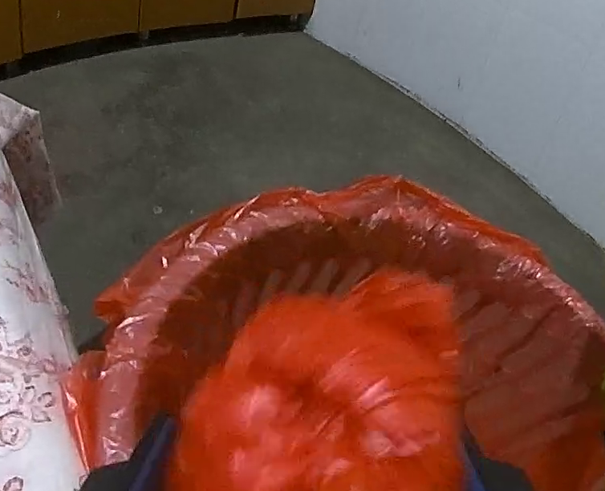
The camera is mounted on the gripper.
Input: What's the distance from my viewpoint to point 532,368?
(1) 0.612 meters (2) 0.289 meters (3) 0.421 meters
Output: 2
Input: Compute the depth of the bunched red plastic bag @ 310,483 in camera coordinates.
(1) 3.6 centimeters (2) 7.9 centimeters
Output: 2
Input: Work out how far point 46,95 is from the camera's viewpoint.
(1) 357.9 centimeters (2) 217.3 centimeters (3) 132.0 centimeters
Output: 3
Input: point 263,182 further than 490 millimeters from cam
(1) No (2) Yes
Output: 2
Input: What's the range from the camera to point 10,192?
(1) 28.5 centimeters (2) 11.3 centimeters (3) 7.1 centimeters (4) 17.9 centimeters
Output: 1
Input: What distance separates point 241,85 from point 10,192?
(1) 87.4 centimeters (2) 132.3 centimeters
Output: 2
